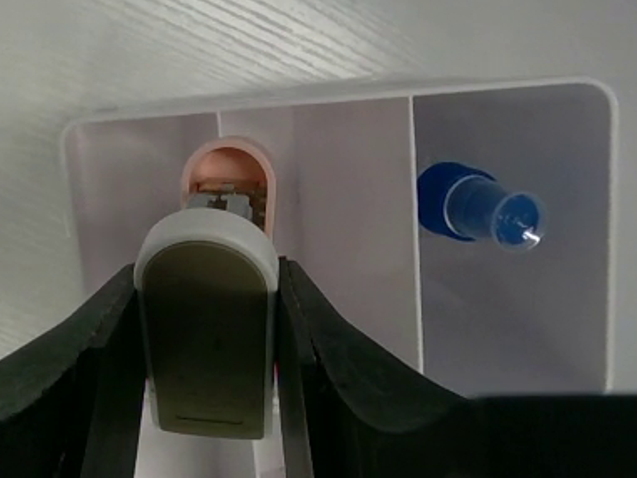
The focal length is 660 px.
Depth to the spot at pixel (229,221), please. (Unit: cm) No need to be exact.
It's 12 cm away.
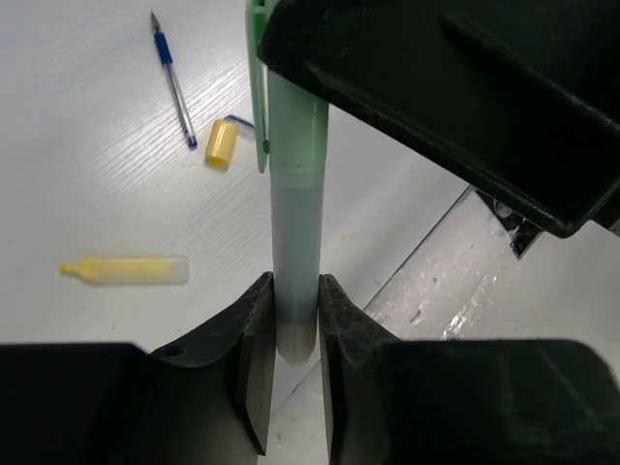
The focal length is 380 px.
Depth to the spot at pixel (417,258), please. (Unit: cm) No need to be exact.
It's 44 cm away.
